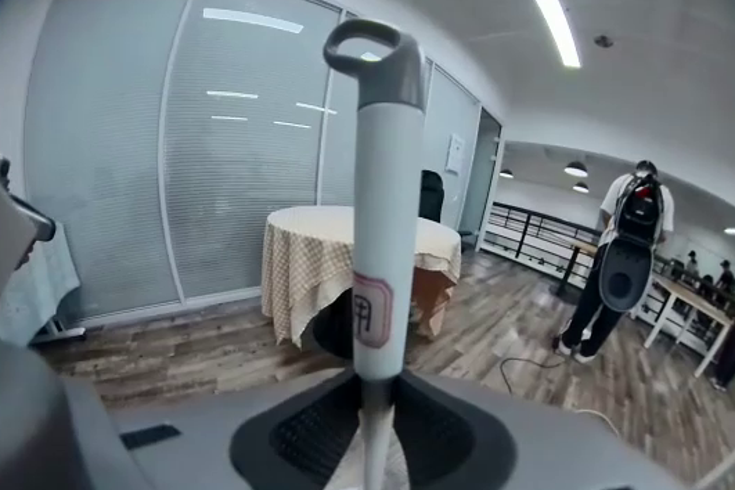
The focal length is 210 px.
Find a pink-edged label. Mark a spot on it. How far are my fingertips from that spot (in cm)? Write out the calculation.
Where the fingertips would meet: pixel (368, 364), depth: about 10.7 cm
Pink-edged label: pixel (371, 310), depth: about 7.9 cm
Ahead = object depth - fingertip depth = 7.9 - 10.7 = -2.8 cm
Right of the fingertips: about 0.3 cm
Down from the fingertips: about -3.6 cm
Total distance = sqrt(ahead^2 + right^2 + down^2) = sqrt((-2.8)^2 + 0.3^2 + (-3.6)^2) = 4.6 cm
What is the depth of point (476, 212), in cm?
341.3
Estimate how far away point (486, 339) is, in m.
1.409
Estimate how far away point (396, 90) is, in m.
0.055
